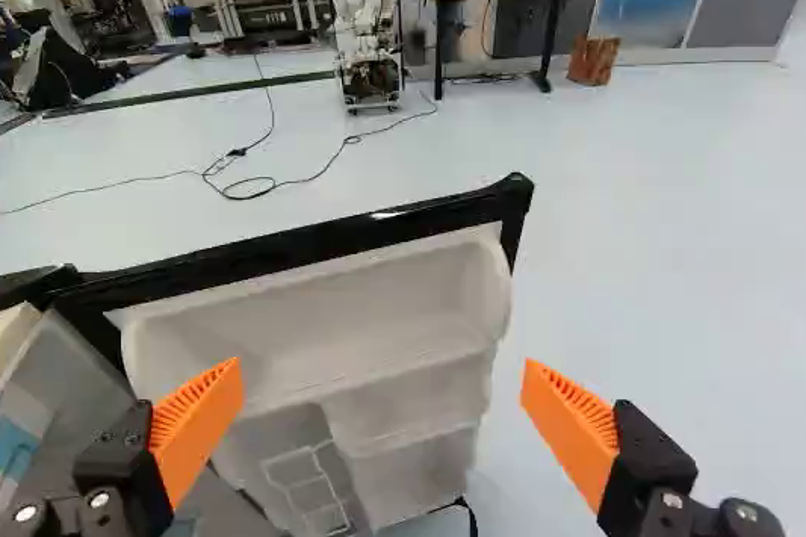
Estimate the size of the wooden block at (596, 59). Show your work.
Actual size ≈ 31.9 cm
Opposite edges: (572, 55), (612, 63)
Apparent size = √((612 − 572)² + (63 − 55)²) = 41 px
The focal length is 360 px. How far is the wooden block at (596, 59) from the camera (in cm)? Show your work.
Depth = focal length × actual size ÷ apparent size = 360 × 31.9 ÷ 41 = 280.1 cm
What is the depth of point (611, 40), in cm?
272.3
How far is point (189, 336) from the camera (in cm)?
37.5
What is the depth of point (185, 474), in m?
0.133
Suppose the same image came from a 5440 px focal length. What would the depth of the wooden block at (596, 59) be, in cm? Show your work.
Depth = focal length × actual size ÷ apparent size = 5440 × 31.9 ÷ 41 = 4232.6 cm
